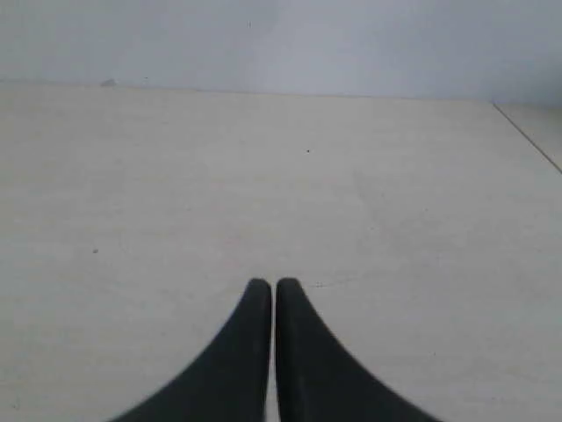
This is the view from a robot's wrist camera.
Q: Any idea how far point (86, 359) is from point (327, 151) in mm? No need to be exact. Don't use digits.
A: Three hundred forty-three millimetres.
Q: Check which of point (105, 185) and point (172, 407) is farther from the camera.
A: Point (105, 185).
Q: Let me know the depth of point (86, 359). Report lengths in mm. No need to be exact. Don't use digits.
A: Two hundred eighty-one millimetres.
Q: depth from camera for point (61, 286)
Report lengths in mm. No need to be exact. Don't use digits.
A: Three hundred twenty-nine millimetres.
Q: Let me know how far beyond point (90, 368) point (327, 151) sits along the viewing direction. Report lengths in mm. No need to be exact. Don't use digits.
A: Two hundred forty-nine millimetres.
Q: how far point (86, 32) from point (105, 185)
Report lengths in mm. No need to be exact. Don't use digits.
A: Two hundred seventy-six millimetres.
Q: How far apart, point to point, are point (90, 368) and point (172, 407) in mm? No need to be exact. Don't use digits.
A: Two hundred fifty-three millimetres.
